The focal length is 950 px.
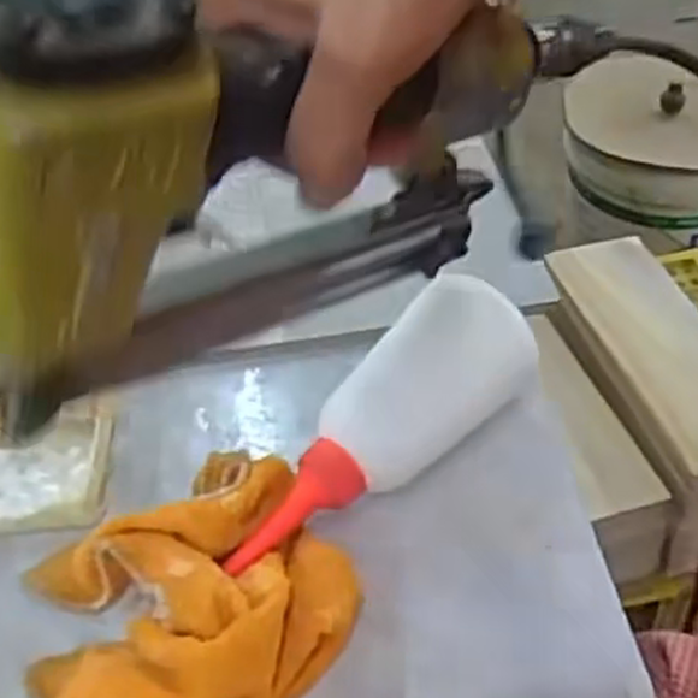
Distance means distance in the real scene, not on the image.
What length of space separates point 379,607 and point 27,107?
262mm

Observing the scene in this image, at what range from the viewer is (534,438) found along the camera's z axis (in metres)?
0.440

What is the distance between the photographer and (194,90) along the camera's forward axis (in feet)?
0.693

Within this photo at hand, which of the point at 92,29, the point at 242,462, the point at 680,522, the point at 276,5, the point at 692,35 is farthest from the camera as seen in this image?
the point at 692,35

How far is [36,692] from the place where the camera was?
36.6 centimetres

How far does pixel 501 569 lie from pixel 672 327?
1.658 ft

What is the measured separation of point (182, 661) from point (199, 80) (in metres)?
0.219

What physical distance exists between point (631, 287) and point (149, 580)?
627 mm

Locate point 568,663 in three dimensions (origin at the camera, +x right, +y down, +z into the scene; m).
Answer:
(0.083, 0.118, 0.368)

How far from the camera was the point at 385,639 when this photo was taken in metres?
0.381

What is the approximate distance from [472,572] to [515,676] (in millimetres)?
46

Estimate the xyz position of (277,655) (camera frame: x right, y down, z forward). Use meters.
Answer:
(-0.026, 0.110, 0.351)

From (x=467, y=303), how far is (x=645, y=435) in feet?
1.285

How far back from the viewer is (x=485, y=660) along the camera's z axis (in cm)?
37.2

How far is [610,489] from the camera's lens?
0.741 metres

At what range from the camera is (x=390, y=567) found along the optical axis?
15.73 inches

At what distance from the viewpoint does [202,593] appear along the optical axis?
14.34 inches

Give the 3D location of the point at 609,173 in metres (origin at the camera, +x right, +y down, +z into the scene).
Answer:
(0.358, -0.241, 1.286)

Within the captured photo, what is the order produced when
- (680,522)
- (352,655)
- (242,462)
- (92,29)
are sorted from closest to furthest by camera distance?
(92,29), (352,655), (242,462), (680,522)

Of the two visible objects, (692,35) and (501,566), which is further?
(692,35)

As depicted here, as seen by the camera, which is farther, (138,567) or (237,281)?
(138,567)

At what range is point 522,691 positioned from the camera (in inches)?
14.22

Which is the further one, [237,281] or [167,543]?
[167,543]
